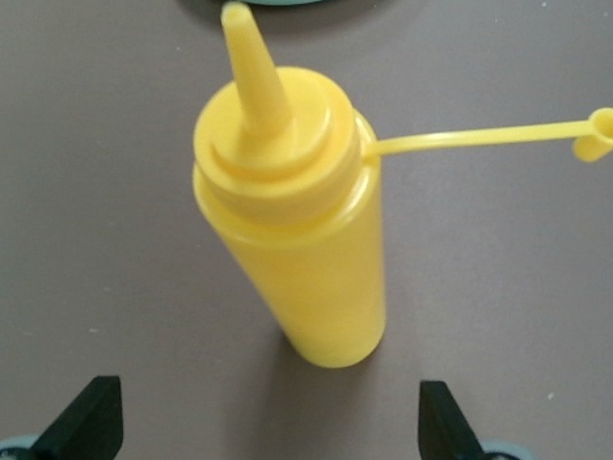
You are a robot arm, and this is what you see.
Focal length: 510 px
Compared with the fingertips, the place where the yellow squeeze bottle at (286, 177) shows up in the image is higher.
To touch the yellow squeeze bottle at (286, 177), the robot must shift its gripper 1 cm to the right, 7 cm up and 5 cm back.
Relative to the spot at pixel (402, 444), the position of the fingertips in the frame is higher.
